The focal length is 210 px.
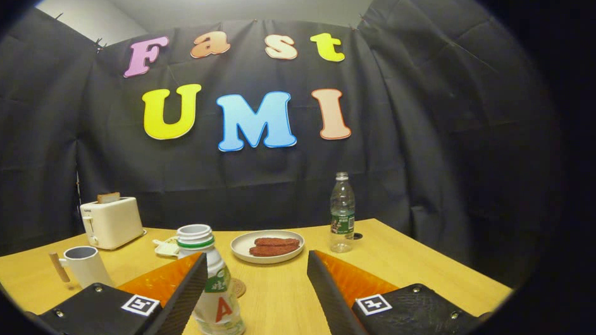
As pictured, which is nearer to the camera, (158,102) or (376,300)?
(376,300)

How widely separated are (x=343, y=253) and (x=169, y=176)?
795mm

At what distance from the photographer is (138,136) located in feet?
2.62

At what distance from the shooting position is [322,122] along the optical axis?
948 mm

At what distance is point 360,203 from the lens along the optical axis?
0.94m

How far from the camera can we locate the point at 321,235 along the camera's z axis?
24.12 inches

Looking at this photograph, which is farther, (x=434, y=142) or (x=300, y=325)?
(x=434, y=142)

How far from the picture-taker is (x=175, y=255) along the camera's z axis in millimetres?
409

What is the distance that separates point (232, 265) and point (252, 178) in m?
0.50

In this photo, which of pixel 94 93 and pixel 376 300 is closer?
pixel 376 300

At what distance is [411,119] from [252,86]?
810 millimetres

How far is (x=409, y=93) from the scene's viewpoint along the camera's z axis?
930 millimetres

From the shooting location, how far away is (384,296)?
0.237 feet

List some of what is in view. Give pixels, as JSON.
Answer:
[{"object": "bottle", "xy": [216, 292]}]

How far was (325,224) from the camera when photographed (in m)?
0.89

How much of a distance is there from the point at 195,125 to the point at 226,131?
0.513 ft

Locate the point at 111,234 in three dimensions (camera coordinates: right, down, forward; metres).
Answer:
(-0.524, 0.223, 0.385)

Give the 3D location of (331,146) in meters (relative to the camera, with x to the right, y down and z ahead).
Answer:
(0.154, -0.107, 0.939)
